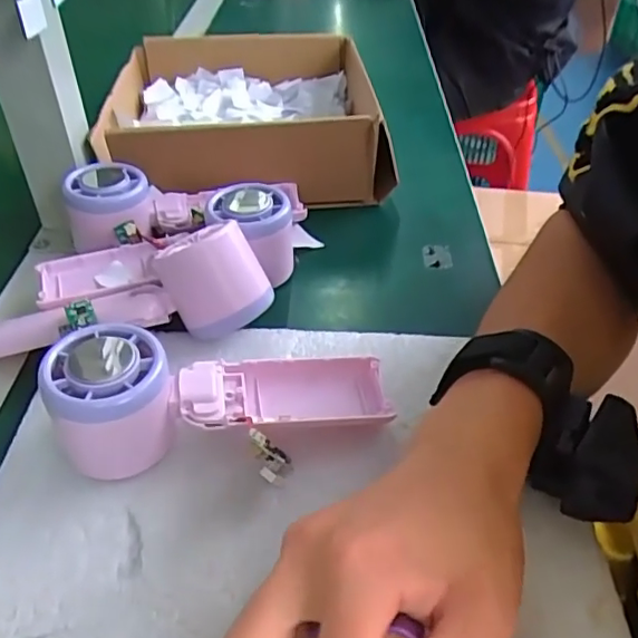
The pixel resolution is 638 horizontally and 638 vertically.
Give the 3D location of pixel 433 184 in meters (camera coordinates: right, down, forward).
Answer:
(0.096, -0.112, 0.522)

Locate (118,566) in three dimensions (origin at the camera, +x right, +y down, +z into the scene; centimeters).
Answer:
(-8.7, 10.7, 27.2)

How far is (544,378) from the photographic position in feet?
0.92

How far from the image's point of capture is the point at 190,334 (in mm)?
371

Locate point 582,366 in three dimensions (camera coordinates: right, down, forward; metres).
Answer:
(0.141, 0.025, 0.333)

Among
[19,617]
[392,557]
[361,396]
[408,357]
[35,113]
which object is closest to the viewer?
[392,557]

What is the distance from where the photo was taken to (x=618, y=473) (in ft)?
0.85

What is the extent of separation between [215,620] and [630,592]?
24.8 cm

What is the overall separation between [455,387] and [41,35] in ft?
1.08

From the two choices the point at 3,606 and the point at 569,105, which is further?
the point at 569,105

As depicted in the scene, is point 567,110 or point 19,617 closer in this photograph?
point 19,617

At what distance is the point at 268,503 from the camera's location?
0.29 meters

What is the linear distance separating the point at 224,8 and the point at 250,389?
81.7 centimetres

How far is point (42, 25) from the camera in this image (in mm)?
385

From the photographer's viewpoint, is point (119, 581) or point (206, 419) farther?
point (206, 419)

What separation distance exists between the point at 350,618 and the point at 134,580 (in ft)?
0.41

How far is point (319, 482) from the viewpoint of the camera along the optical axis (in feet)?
0.98

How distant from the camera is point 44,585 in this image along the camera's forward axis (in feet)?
0.86

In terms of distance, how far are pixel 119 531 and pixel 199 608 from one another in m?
0.05

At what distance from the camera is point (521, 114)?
4.675 feet

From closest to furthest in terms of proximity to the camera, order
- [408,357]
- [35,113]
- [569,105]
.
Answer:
[408,357], [35,113], [569,105]

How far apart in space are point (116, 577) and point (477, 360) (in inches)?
7.28

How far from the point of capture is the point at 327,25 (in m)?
1.08
